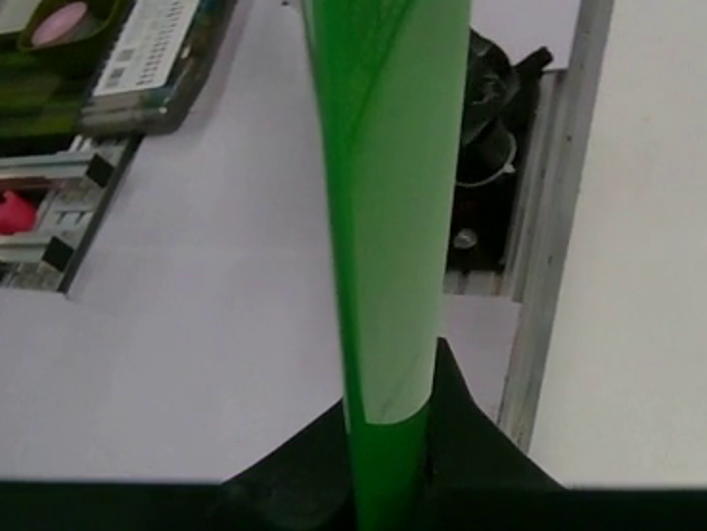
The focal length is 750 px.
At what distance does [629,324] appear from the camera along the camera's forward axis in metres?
0.526

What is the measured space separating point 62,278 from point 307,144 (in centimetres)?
29.6

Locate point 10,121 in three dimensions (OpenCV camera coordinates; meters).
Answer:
(-1.064, -0.450, 2.495)

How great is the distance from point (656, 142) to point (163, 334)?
47.5 cm

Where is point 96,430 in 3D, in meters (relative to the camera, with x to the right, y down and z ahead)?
(-0.227, 0.148, 0.703)

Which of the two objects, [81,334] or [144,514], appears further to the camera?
[81,334]

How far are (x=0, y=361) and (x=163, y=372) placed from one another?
0.698ft

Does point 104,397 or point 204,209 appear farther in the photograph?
point 204,209

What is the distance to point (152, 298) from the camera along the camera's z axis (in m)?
0.765

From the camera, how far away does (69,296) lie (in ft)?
2.696

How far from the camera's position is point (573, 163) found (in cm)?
61.7

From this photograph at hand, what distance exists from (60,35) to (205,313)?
6.203ft

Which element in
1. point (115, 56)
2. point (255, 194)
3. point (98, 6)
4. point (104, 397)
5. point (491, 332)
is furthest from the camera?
point (98, 6)

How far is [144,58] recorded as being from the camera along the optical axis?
92.9cm

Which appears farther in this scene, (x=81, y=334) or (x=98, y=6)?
(x=98, y=6)

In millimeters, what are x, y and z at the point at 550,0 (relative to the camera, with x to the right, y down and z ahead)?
(193, -259, 718)

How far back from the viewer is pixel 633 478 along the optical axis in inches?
18.63

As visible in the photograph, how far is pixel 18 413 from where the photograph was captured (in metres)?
0.758

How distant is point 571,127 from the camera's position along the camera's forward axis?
25.10 inches

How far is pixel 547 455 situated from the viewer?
0.507 meters

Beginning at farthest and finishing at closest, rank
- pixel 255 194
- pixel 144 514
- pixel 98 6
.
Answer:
pixel 98 6, pixel 255 194, pixel 144 514

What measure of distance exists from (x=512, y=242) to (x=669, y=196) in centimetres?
13.0

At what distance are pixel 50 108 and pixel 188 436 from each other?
2040 mm
